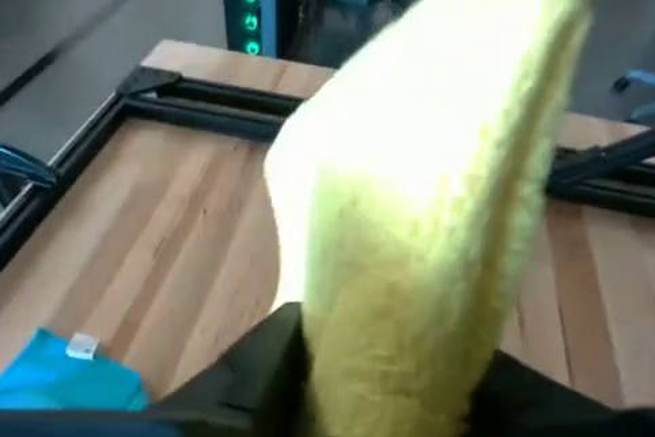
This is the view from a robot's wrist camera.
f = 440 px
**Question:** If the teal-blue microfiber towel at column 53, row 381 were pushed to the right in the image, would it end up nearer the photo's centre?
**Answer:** yes

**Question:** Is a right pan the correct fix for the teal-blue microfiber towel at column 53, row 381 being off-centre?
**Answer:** no

